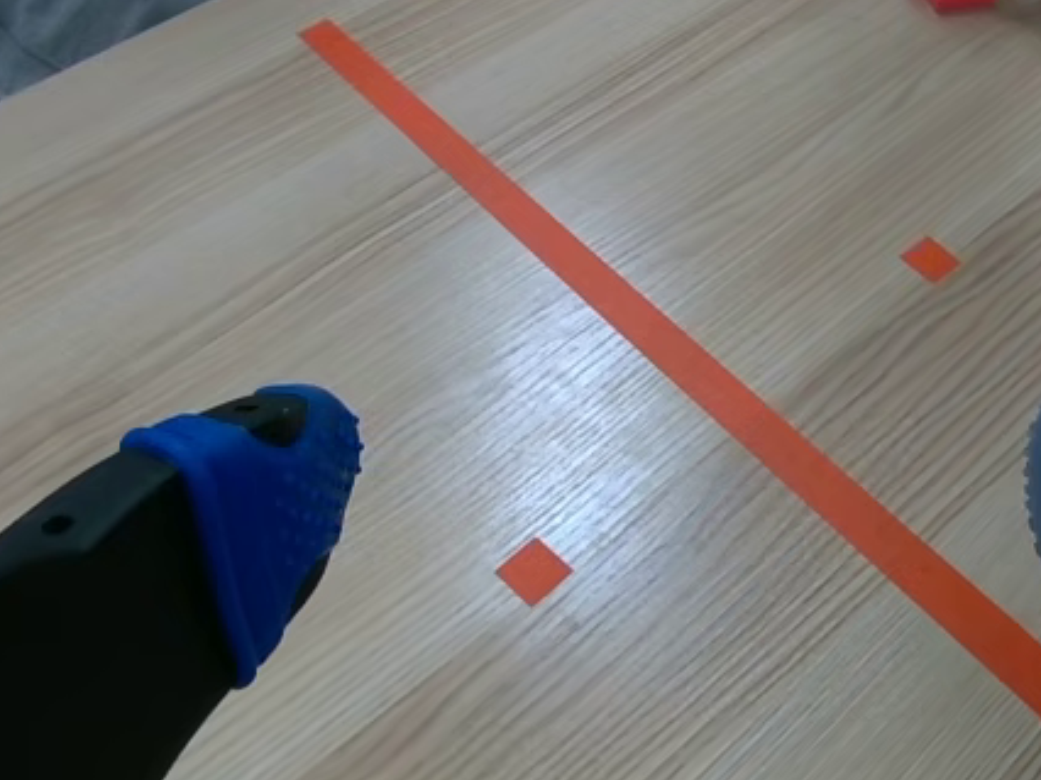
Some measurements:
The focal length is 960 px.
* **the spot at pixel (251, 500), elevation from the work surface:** 247 mm
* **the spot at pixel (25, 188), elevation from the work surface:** 0 mm
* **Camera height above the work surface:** 331 mm
